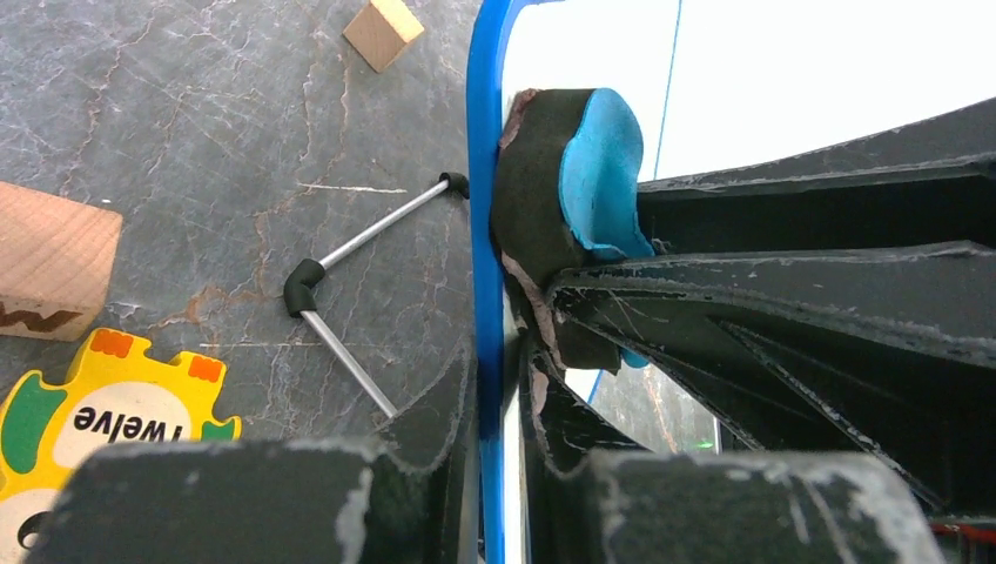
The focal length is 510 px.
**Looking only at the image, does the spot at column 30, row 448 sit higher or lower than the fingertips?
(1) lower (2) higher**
1

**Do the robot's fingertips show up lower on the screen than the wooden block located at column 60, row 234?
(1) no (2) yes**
2

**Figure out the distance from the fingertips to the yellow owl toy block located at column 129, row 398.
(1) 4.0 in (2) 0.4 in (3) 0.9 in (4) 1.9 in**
1

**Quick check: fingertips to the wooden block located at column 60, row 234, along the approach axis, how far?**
0.5 in

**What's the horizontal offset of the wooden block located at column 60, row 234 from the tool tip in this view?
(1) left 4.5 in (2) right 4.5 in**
1

